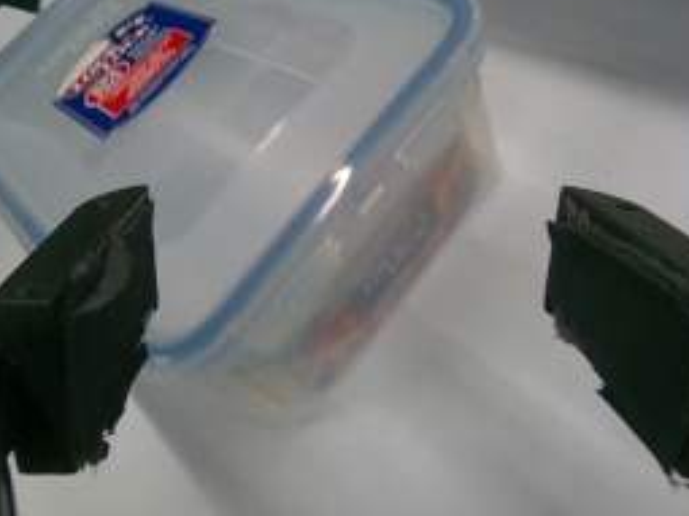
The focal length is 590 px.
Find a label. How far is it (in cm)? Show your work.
Position in the image: (131, 66)
Endpoints: (75, 121), (184, 12)
Size in pixels = sqrt((184 - 75)^2 + (121 - 12)^2) = 154 px
True size ≈ 5.2 cm
Depth = focal length * true size / size in pixels = 590 * 5.2 / 154 = 19.9 cm
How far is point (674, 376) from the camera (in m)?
0.070
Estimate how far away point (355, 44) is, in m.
0.159
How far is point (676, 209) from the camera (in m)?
0.171
